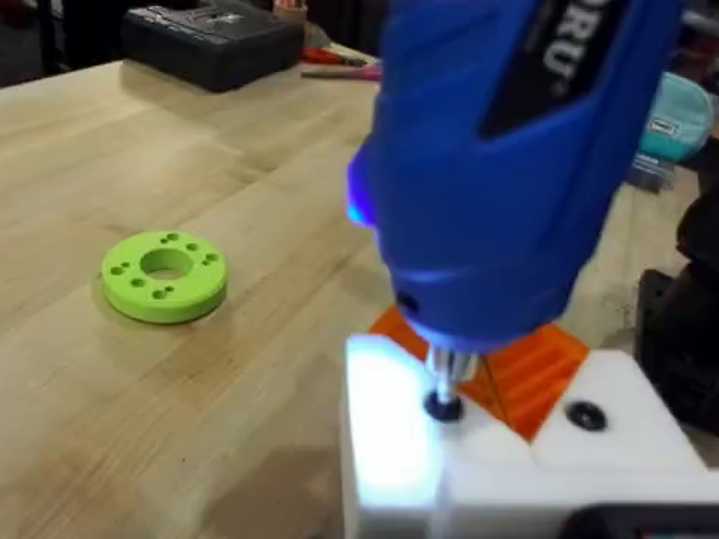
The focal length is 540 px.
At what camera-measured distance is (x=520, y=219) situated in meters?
0.095

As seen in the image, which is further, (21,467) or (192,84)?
(192,84)

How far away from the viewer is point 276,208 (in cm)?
52.3

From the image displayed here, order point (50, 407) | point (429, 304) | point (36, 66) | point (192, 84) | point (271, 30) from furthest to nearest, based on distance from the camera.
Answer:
point (36, 66)
point (271, 30)
point (192, 84)
point (50, 407)
point (429, 304)

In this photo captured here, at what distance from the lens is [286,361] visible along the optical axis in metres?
0.371

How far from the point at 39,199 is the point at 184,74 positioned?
33.2 cm

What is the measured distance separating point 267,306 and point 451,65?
0.337 metres

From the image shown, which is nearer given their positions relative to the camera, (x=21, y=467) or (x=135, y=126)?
(x=21, y=467)

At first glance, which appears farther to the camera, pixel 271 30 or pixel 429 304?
pixel 271 30

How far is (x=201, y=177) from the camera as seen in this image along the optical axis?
536 mm

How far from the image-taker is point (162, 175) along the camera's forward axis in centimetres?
52.3

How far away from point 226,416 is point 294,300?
122mm

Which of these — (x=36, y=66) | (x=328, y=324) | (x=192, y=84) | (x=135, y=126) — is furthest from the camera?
(x=36, y=66)

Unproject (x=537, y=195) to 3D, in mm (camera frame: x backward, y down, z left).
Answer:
(-93, -12, -29)

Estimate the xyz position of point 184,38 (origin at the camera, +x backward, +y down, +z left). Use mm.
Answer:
(-686, -295, 223)

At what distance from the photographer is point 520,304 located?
107 mm

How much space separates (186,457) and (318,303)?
16.4cm

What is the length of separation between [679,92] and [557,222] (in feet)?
2.638

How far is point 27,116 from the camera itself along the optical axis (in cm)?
55.5

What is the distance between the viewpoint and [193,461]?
296 mm

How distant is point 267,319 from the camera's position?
1.311 ft

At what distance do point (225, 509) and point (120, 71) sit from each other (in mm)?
623

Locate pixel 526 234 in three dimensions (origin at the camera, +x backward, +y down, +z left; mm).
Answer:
(-97, -6, -29)
